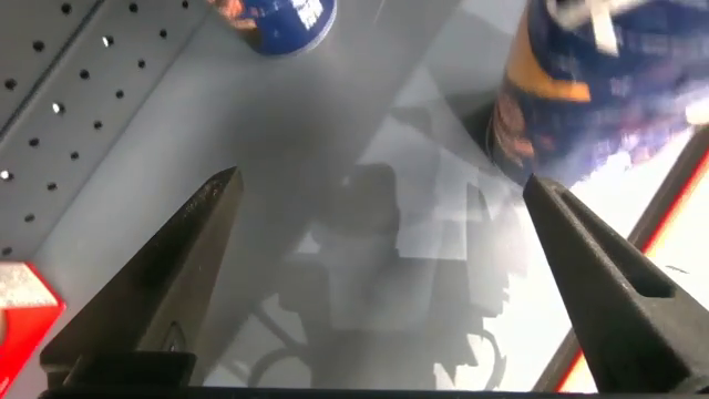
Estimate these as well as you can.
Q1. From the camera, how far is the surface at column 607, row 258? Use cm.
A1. 8.8

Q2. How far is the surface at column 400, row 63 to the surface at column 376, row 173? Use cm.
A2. 7.0

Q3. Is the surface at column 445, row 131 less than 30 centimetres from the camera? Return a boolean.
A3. True

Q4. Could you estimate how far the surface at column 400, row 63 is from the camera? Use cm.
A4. 21.7

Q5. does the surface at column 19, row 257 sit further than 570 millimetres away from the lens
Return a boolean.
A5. False

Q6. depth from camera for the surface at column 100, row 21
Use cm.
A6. 20.7

